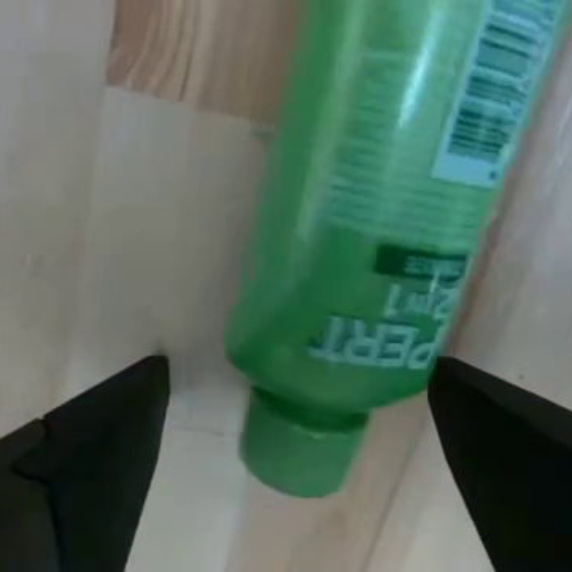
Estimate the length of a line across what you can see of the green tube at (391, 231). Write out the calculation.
Physical span: about 3.2 cm
Opposite edges: (265, 182), (469, 262)
Span in the image = sqrt((469 - 265)^2 + (262 - 182)^2) = 219 px
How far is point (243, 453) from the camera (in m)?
0.094
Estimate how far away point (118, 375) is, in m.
0.094
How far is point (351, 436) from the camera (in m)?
0.088
